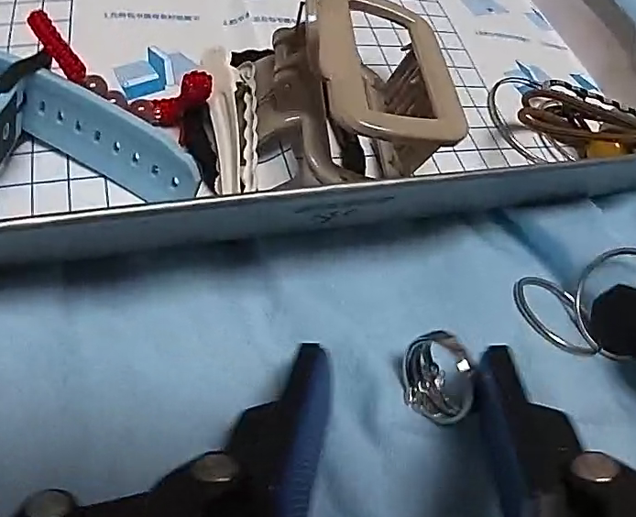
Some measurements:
Input: What is the depth value of the blue sheet at <47, 369>?
Output: 10.6 centimeters
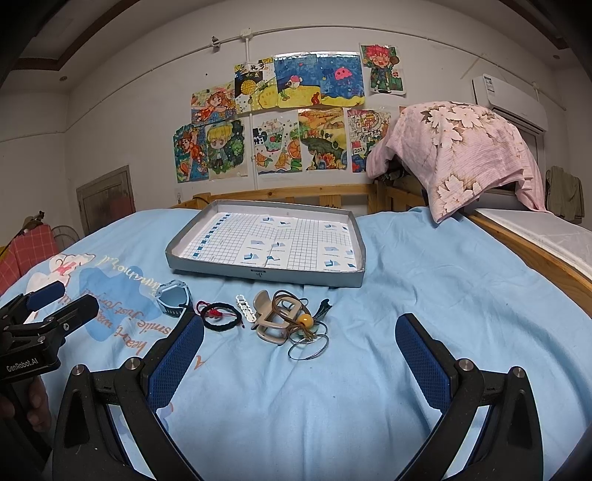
Input: What is the depth value of the shallow grey tray at <266, 274>?
Output: 34.7 centimeters
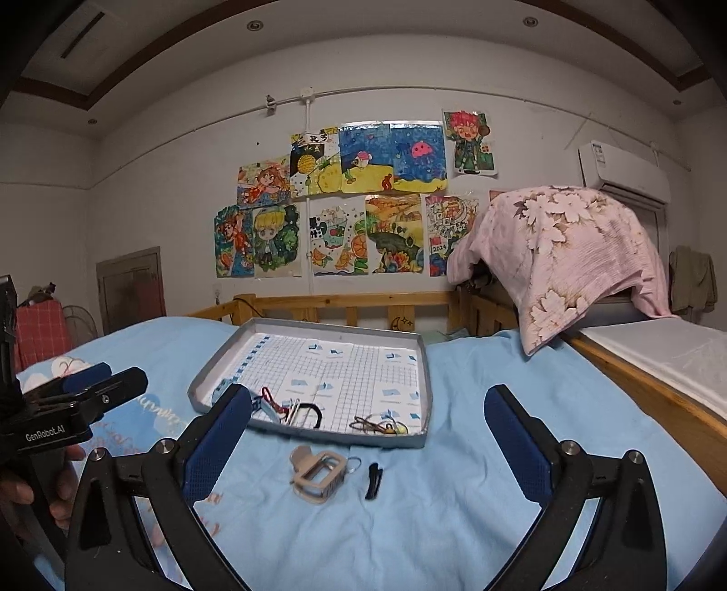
Input: What is the depth value of the wooden bed rail at <345, 302>?
Output: 126.7 centimeters
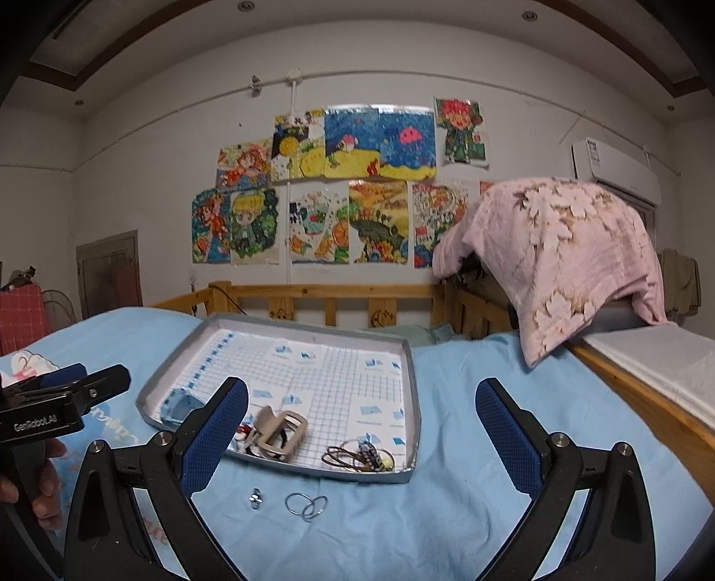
Input: What is the depth value of the beige hair clip at <279, 428>?
Output: 27.4 centimeters
